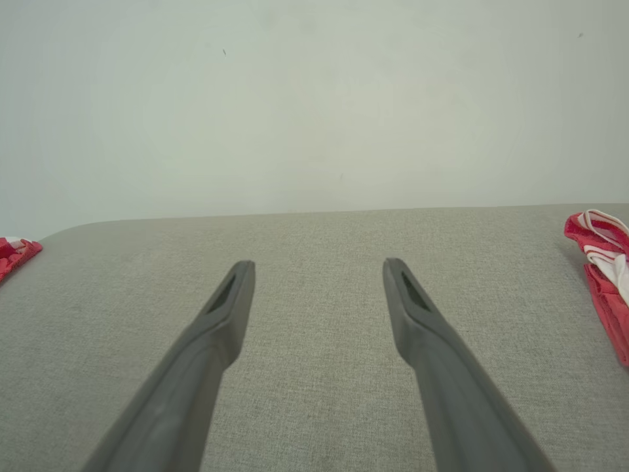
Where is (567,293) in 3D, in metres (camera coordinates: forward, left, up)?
(0.257, -0.217, -0.049)

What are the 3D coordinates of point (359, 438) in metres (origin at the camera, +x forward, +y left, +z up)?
(0.186, -0.028, -0.125)

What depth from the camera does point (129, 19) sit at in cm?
62.1

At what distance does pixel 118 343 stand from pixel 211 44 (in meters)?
0.546

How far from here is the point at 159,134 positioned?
2.335 ft

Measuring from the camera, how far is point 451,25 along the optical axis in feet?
1.660

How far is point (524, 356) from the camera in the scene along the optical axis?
0.211 metres

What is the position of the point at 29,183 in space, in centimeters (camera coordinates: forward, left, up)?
(86.2, 74.8, 13.8)

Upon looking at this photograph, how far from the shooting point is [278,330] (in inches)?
10.66

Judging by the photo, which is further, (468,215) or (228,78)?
(228,78)

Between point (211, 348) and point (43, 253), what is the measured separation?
0.601 metres

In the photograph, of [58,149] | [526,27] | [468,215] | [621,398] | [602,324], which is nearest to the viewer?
[621,398]

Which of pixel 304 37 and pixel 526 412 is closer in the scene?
pixel 526 412

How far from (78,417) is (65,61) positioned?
29.59 inches

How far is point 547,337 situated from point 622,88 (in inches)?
20.07

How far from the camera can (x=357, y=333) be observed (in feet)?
0.832

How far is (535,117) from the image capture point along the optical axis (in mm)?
528

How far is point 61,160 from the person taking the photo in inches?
31.72

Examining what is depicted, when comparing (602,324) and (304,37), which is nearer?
(602,324)

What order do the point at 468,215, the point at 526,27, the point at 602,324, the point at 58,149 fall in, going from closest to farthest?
1. the point at 602,324
2. the point at 468,215
3. the point at 526,27
4. the point at 58,149

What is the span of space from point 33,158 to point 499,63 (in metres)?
1.047

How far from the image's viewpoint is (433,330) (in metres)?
0.078

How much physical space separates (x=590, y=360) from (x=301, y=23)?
0.605 metres
